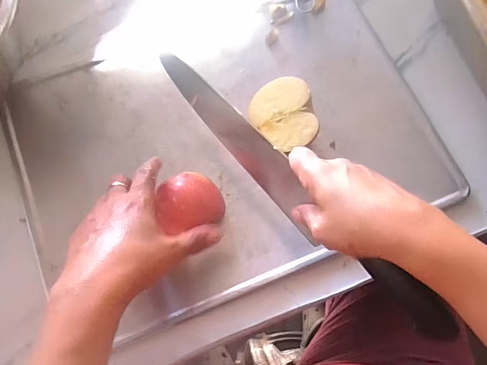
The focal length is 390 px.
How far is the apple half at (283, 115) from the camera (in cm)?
43.6
